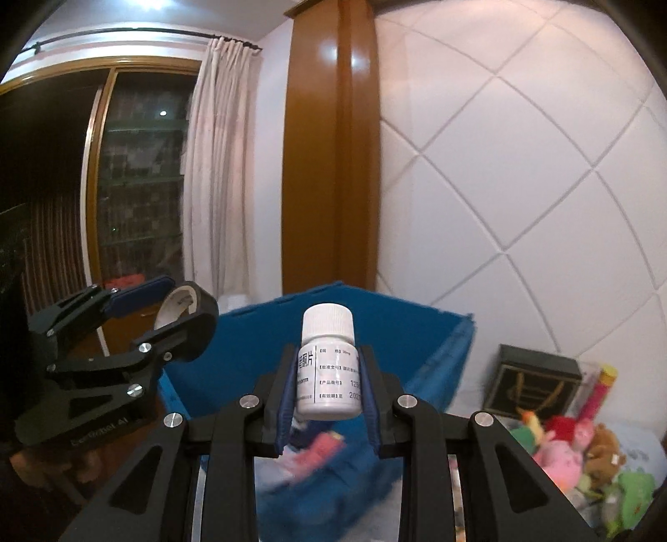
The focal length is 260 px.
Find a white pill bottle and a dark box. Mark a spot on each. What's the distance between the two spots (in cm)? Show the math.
White pill bottle: at (327, 367), depth ≈ 10.1 cm
Dark box: at (534, 388), depth ≈ 47.8 cm
Offset across the image ≈ 59.7 cm
Depth offset = 47.8 - 10.1 = 37.7 cm
Straight-line distance = √(offset across the image² + depth offset²) = √(59.7² + 37.7²) = 70.6 cm
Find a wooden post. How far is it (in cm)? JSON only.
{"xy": [329, 146], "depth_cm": 81.7}
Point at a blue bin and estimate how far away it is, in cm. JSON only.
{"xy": [417, 329], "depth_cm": 62.3}
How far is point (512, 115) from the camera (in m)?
0.50
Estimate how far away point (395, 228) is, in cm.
87.9
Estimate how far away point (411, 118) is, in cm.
73.3
